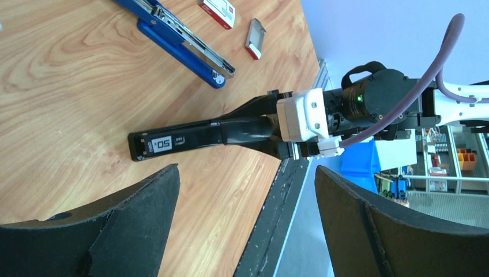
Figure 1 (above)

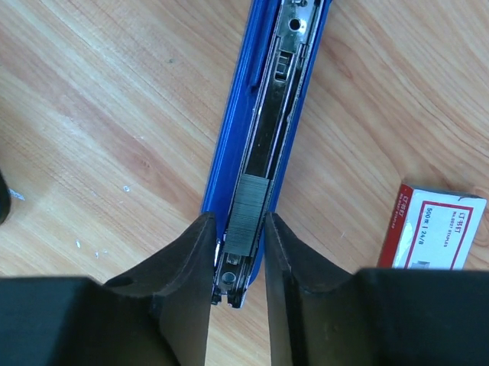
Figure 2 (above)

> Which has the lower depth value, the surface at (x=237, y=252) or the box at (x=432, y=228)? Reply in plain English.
The closer one is the surface at (x=237, y=252).
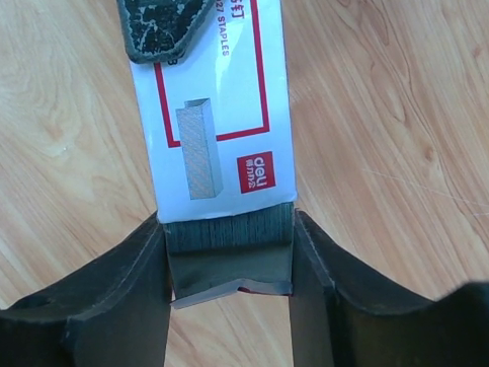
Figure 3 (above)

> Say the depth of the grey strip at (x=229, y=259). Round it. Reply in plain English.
I'd estimate 12 centimetres.
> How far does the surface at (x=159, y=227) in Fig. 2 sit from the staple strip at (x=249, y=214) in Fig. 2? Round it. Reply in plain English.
About 6 centimetres.
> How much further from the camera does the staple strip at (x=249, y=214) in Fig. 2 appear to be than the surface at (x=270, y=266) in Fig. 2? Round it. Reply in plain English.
The staple strip at (x=249, y=214) in Fig. 2 sits 3 centimetres further back.
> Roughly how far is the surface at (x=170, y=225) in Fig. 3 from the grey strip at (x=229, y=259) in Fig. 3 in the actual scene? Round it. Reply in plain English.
Approximately 2 centimetres.
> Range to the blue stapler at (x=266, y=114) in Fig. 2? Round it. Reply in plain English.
Its depth is about 13 centimetres.
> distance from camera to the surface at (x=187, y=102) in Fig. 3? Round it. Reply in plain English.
About 11 centimetres from the camera.
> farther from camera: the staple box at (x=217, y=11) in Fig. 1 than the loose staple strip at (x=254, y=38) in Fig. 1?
no
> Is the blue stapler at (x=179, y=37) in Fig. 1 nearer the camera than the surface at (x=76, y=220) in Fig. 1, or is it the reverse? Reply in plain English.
The surface at (x=76, y=220) in Fig. 1 is closest.
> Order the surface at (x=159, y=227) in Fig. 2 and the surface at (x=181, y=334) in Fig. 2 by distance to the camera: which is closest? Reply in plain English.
Closer: the surface at (x=181, y=334) in Fig. 2
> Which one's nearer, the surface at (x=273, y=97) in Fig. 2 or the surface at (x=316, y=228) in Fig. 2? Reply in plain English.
That would be the surface at (x=273, y=97) in Fig. 2.
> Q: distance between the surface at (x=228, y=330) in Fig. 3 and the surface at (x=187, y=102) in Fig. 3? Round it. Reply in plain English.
Estimated: 19 centimetres.
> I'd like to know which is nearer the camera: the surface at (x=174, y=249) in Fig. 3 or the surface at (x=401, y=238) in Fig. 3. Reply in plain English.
The surface at (x=174, y=249) in Fig. 3 is closest.
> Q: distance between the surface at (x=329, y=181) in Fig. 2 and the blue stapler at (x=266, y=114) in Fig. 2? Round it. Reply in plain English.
Just about 6 centimetres.
